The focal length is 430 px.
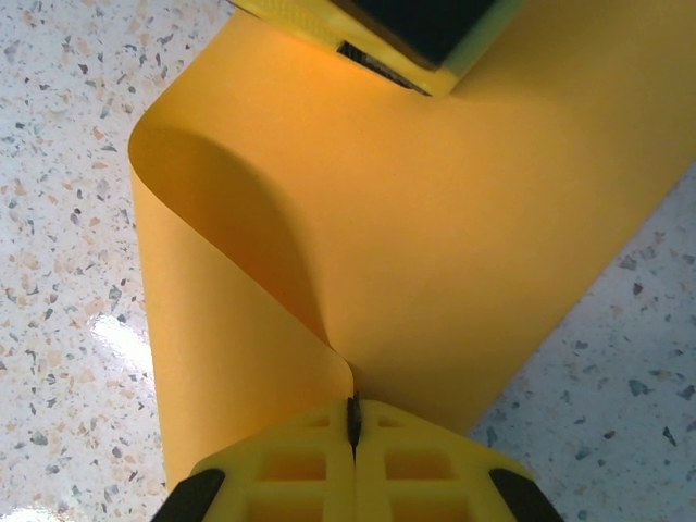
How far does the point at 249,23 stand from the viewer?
0.096m

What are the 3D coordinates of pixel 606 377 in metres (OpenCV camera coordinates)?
(0.055, 0.024, 0.091)

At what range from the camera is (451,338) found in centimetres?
9.2

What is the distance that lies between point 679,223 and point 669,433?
0.146 ft

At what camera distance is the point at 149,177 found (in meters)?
0.099

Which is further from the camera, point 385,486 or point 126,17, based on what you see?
point 126,17

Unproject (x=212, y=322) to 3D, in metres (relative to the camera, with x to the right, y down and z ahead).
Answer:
(-0.030, 0.013, 0.094)

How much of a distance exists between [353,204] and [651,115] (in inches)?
2.51

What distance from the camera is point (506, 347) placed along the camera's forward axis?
91 millimetres

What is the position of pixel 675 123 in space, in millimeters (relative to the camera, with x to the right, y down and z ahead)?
(67, -29, 86)

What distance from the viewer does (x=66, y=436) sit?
0.340 ft

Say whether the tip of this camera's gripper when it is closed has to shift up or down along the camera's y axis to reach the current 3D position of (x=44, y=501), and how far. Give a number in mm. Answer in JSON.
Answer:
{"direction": "down", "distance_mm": 24}

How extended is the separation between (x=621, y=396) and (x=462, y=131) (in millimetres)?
66

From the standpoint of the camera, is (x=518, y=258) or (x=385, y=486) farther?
(x=518, y=258)

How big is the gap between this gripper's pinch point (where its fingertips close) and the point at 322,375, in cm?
1.3

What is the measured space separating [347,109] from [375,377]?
0.060 metres

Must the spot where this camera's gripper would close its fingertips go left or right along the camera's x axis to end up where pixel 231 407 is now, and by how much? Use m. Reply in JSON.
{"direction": "left", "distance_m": 0.028}

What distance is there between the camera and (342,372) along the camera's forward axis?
9.4 centimetres

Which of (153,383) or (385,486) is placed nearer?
(385,486)

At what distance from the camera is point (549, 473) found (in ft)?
0.303

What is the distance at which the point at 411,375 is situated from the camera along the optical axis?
0.093 m

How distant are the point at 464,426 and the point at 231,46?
0.329 feet

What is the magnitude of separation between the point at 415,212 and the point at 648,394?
63mm

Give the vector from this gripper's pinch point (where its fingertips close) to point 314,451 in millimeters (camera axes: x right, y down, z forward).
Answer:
(-7, -4, -23)

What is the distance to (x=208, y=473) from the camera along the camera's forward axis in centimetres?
6.2
